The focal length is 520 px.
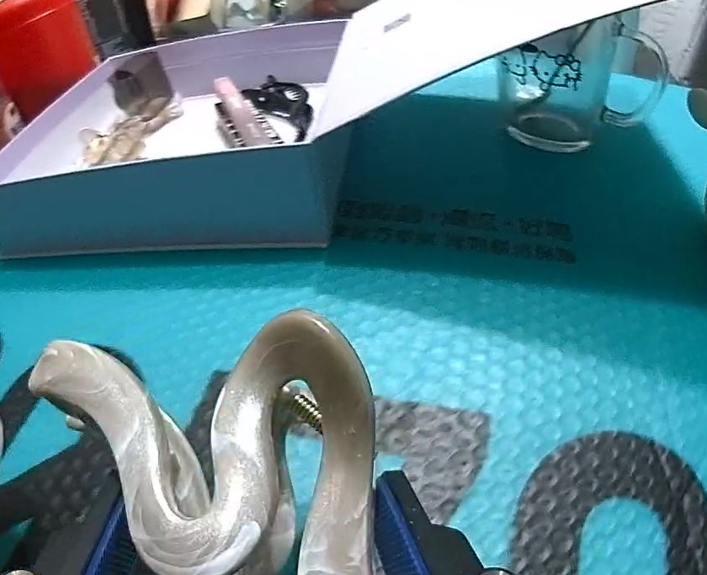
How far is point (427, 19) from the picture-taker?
251mm

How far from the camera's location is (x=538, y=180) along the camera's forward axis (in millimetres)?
290

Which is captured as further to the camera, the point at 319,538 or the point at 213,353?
the point at 213,353

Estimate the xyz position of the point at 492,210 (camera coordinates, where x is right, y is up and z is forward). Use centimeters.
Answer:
(7.5, 4.2, 27.0)

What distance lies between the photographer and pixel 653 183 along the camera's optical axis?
287 mm

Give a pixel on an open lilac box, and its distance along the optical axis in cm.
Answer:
(177,214), 25.0 cm

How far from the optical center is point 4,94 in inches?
12.66

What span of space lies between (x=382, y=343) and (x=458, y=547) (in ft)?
0.408

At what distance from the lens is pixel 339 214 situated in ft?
0.909

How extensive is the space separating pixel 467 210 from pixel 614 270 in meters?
0.084

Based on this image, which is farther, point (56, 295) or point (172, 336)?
point (56, 295)

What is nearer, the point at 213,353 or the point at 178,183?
the point at 213,353

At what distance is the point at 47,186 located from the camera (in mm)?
242

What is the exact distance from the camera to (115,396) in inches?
4.13

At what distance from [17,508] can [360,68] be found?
0.257m

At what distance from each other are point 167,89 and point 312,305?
261 mm

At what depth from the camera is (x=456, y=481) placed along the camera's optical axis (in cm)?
16.3

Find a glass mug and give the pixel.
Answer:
[571,88]

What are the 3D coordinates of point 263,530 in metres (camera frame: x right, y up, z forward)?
(-0.016, -0.045, 0.088)
